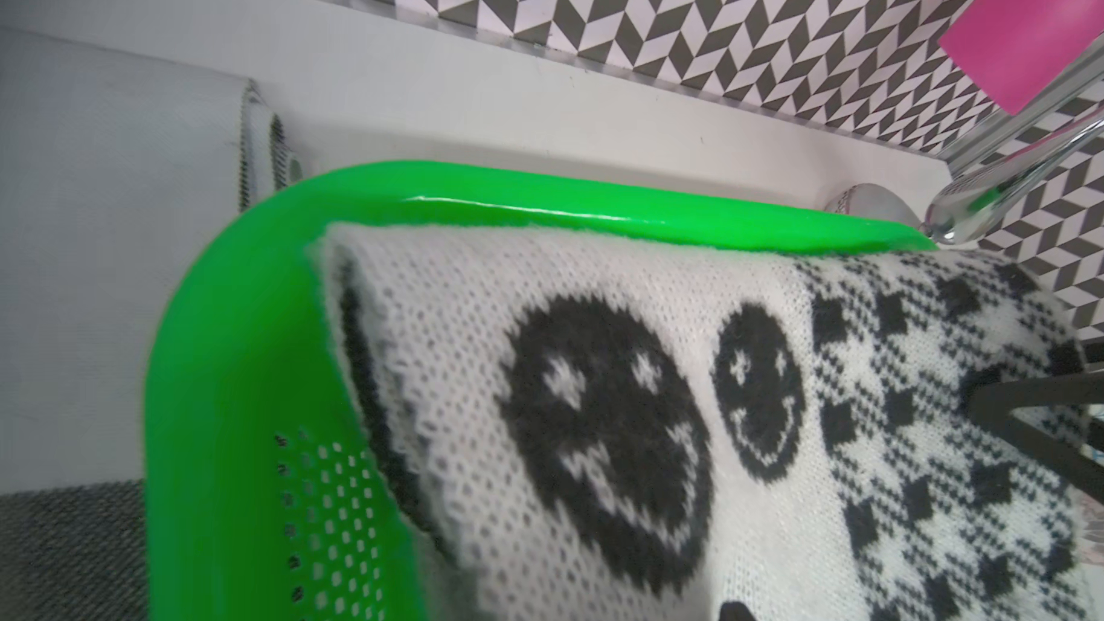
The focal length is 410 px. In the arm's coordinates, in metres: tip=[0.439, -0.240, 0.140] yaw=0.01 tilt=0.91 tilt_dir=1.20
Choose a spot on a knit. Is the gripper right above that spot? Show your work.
Knit: at (666, 431)
Spot straight below the gripper: (596, 598)
Error right in the image ≈ 0.014 m
Error up in the image ≈ 0.036 m
Image right, in the arm's axes = (cos(yaw), sin(yaw)) = (cos(0.01), sin(0.01)) = (1.000, 0.010)
Image up, in the arm's axes = (-sin(yaw), cos(yaw)) = (-0.010, 1.000)
Move = error right * image right + error up * image up = 0.014 * (1.000, 0.010) + 0.036 * (-0.010, 1.000) = (0.014, 0.036) m
Target = tip + move = (0.439, -0.240) + (0.014, 0.036) = (0.453, -0.204) m
Distance to move = sqrt(0.014^2 + 0.036^2) = 0.039 m
Lined up (within 0.02 m)? 0.039 >= 0.02, so no
